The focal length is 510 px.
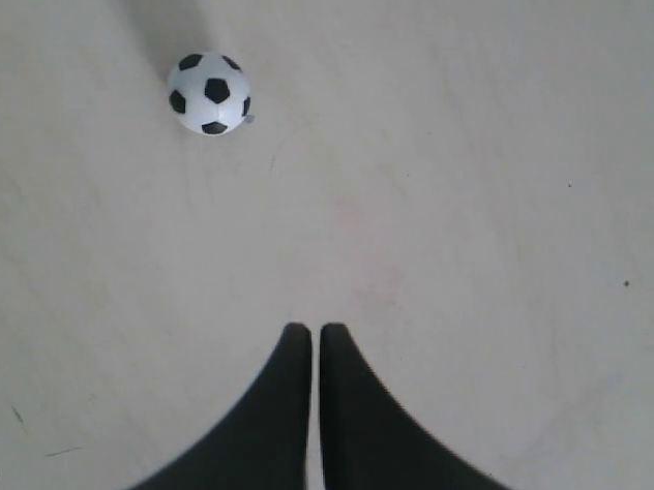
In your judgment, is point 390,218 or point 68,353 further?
point 390,218

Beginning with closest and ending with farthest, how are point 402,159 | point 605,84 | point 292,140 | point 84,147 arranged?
point 84,147
point 292,140
point 402,159
point 605,84

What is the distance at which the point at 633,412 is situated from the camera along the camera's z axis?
349 mm

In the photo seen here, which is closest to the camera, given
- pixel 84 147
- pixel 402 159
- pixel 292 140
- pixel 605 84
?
pixel 84 147

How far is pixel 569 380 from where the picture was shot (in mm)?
327

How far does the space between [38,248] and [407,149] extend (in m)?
0.183

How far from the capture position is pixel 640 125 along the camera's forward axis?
0.330 m

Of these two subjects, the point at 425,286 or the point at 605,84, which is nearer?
the point at 425,286

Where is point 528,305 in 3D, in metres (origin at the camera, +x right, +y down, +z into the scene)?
(0.121, 0.036, 0.311)

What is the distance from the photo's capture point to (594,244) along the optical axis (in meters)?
0.325

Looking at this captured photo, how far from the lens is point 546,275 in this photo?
31.4 cm

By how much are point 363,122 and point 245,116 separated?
70 mm

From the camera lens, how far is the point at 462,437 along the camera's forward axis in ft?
0.992

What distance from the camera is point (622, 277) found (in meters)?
0.335

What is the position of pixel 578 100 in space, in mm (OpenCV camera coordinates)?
(154, -88, 311)

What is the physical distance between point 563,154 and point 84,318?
278 mm

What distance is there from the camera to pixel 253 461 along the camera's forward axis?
0.217ft

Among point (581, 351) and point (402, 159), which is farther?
point (581, 351)

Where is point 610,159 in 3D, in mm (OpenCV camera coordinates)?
(178, -54, 323)

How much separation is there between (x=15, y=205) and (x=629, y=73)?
0.353 metres

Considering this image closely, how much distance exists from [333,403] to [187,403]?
0.595 feet

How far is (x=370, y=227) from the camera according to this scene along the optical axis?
27.0 centimetres

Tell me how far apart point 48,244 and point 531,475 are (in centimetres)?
30.1
